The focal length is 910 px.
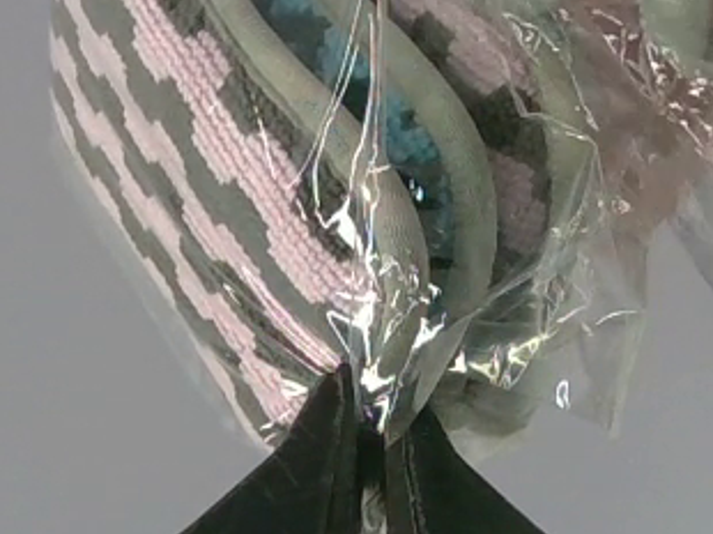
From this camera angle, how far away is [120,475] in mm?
421

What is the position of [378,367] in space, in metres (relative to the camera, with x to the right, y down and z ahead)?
(0.003, 0.014, 0.128)

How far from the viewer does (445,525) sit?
0.280ft

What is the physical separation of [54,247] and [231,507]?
323 millimetres

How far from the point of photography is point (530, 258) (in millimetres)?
136

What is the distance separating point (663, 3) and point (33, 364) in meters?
0.356

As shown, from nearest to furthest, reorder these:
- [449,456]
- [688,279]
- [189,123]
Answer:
1. [449,456]
2. [189,123]
3. [688,279]

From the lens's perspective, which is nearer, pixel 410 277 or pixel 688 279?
pixel 410 277

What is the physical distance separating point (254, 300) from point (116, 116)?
49 mm

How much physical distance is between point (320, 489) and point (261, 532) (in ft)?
0.042

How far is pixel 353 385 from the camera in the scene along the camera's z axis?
0.430 feet

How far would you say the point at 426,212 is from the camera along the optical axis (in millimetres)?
127

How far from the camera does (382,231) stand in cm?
12.4

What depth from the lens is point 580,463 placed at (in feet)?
1.627

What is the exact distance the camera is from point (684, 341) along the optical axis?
0.485 m

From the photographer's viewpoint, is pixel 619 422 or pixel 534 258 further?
pixel 619 422

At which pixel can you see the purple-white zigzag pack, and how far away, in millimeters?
[205, 143], 148 millimeters

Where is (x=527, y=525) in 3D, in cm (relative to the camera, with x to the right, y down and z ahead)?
(1.6, 2.4, 8.3)
